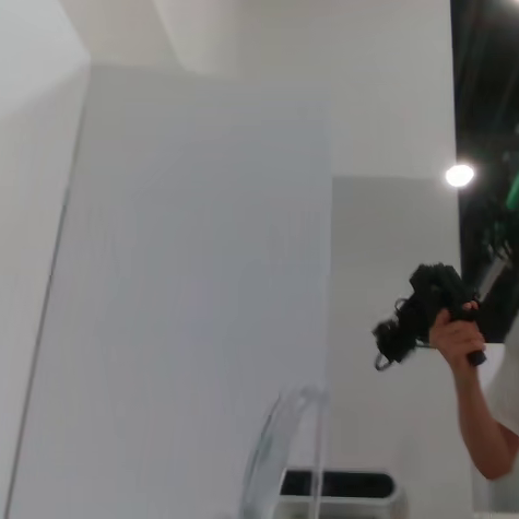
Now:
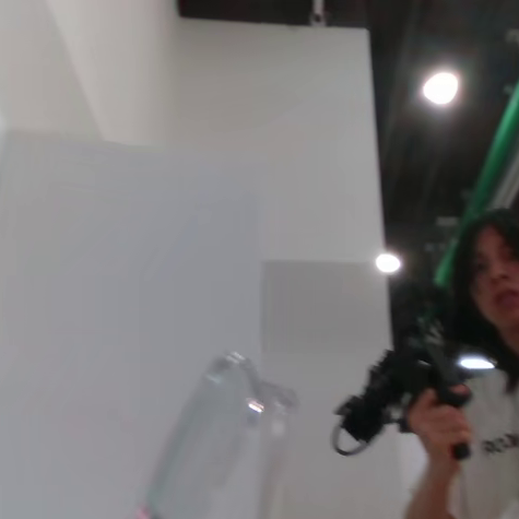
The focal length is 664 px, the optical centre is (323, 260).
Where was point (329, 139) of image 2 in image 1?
[402, 48]
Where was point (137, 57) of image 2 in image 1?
out of view
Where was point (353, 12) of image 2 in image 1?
out of view
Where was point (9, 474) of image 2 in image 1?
[109, 379]
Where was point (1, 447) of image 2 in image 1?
[101, 356]
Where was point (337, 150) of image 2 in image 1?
[410, 60]
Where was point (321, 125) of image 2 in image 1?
[394, 33]
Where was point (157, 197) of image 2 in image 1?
[231, 124]
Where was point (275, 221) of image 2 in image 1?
[346, 135]
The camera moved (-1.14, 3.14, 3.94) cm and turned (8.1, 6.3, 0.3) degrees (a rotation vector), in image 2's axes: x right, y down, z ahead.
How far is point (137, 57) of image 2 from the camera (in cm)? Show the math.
Match in image 1: out of view, so can't triangulate
Depth by eye ≈ 203.1 cm
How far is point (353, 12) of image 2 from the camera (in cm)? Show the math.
Match in image 1: out of view, so can't triangulate
Depth by eye ≈ 286.7 cm
